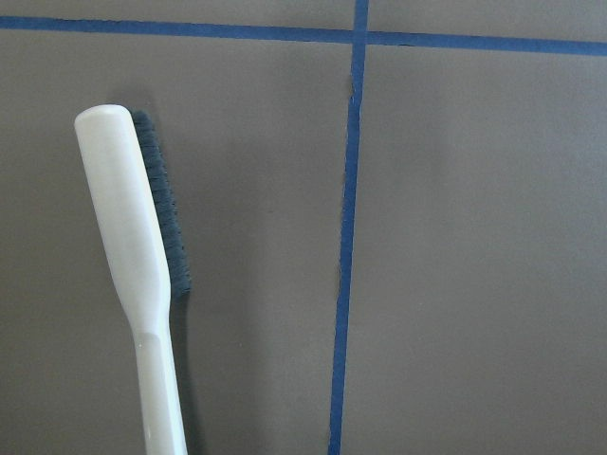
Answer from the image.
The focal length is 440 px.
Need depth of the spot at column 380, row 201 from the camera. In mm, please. Roughly 349 millimeters.
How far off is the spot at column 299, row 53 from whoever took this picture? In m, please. Estimated at 0.342 meters.
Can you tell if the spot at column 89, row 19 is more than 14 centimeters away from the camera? yes
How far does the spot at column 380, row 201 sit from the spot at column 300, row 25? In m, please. ~0.151 meters
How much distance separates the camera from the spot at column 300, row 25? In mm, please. Roughly 341 millimeters.
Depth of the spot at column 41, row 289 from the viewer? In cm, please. It's about 36.0 centimeters away.
